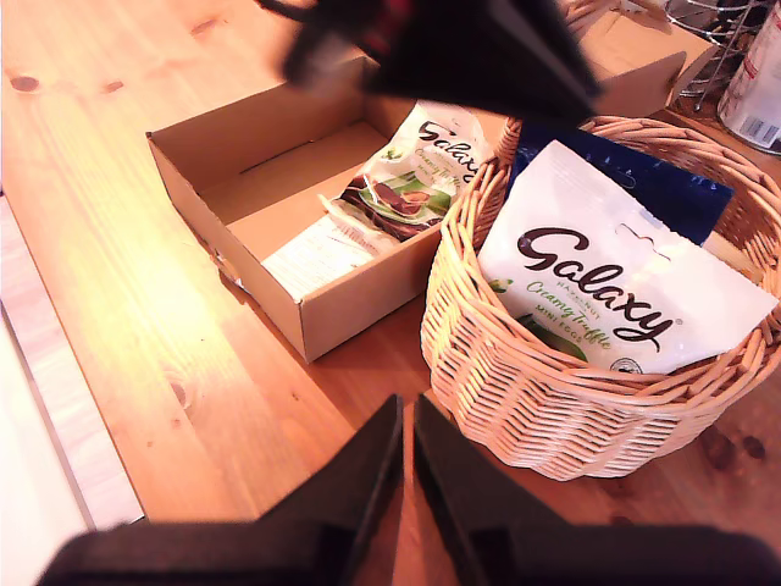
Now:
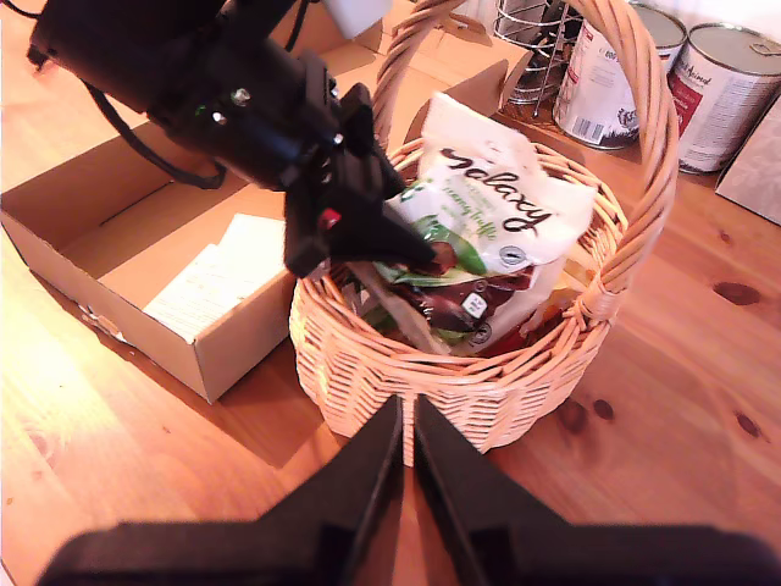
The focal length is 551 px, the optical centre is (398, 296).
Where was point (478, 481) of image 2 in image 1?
on the gripper
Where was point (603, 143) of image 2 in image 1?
[774, 147]
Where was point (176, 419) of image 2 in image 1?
[304, 387]
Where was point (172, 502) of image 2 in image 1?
[297, 469]
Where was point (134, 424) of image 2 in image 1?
[266, 386]
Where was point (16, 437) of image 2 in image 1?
[159, 383]
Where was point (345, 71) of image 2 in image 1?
hidden
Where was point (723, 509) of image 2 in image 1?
out of view
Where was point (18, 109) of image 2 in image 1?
[175, 64]
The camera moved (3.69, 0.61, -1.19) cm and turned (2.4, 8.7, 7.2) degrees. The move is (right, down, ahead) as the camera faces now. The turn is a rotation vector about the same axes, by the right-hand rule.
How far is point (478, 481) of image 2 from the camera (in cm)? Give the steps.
Same point in image 1: it moves with the camera, so can't triangulate
Depth by eye ≈ 8.9 cm
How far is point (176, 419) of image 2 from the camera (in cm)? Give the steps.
Same point in image 1: (304, 387)
Lens distortion: small
Without the rotation = (304, 387) rotated by (-2.4, -8.7, -7.2) degrees = (228, 432)
Shift in x = 228 − 176 = 52 px
Pixels from centre = 228 − 398 = -170 px
Depth = (focal length × move right − pixels from centre × move ahead) ÷ shift = (551 × 3.69 − (-170) × (-1.19)) ÷ 52 = (2033.19 − 202.3) ÷ 52 = 1830.89 ÷ 52 = 35.2 cm
